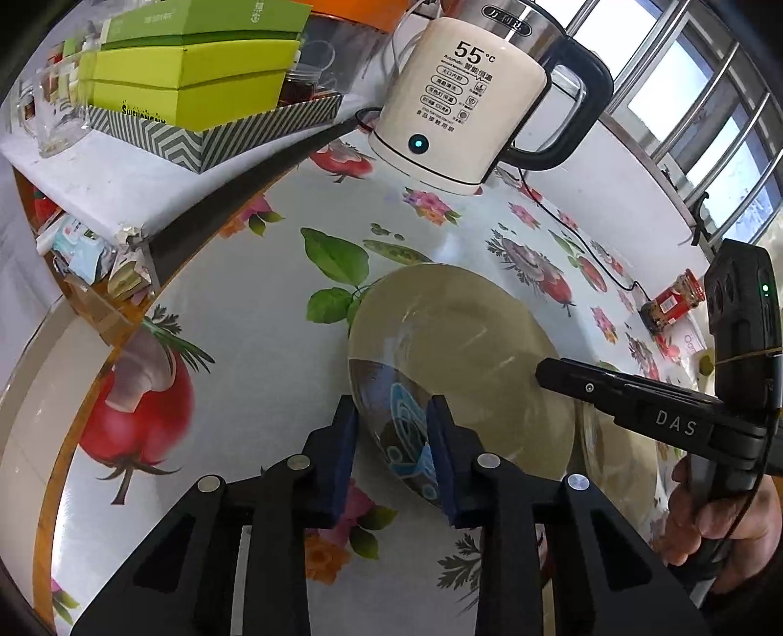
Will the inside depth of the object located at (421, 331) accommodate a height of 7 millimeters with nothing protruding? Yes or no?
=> yes
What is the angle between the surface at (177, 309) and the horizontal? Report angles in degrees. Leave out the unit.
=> 0
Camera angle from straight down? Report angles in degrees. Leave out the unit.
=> 41
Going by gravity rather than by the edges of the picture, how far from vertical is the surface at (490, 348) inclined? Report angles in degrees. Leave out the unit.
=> 81
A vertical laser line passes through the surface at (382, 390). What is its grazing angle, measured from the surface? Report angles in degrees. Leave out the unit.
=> 77
